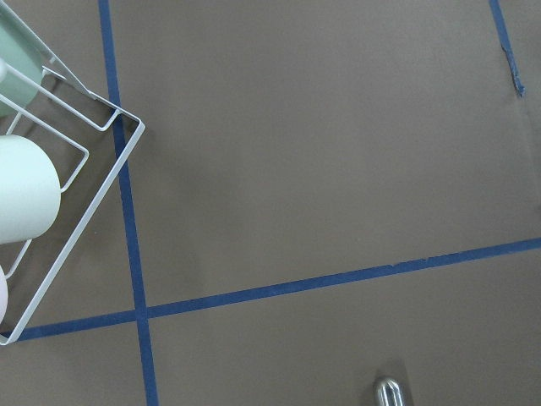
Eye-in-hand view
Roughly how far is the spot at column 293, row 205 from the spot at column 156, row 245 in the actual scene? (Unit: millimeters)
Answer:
about 132mm
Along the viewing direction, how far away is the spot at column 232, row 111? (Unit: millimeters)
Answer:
about 382mm
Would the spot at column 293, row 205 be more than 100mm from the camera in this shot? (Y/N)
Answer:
Y
